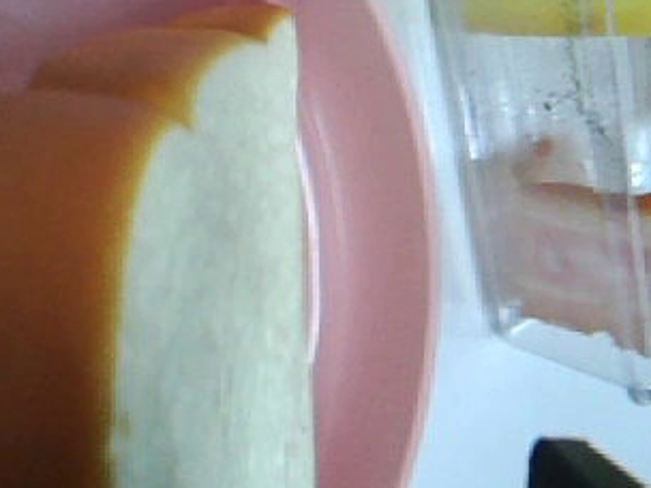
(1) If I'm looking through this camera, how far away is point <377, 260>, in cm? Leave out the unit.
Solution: 23.7
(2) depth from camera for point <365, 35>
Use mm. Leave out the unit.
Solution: 213
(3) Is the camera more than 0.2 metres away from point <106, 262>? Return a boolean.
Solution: False
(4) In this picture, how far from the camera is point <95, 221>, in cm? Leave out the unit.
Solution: 8.5
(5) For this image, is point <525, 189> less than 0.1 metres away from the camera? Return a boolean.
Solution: False
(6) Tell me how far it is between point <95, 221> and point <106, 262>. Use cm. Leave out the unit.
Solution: 0.4
